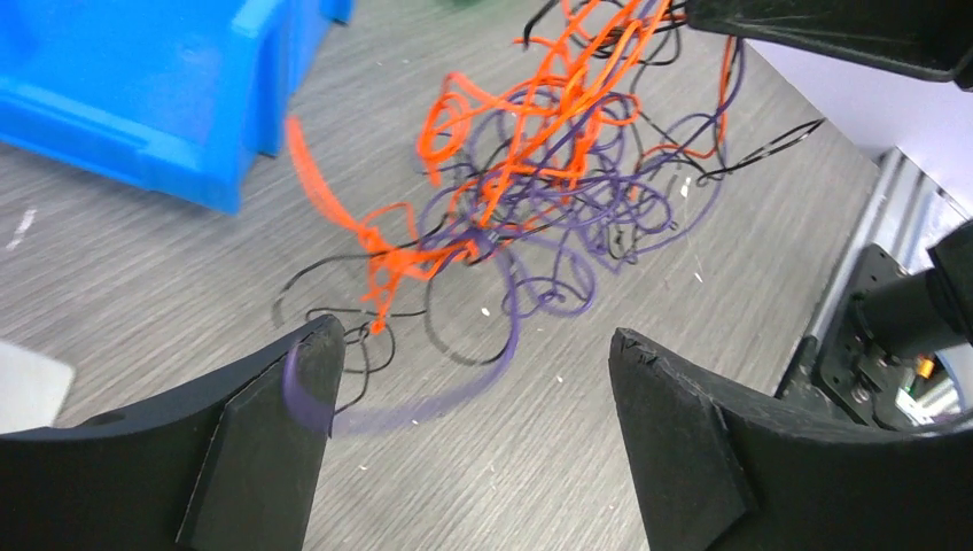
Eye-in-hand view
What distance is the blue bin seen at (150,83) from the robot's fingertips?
around 11 in
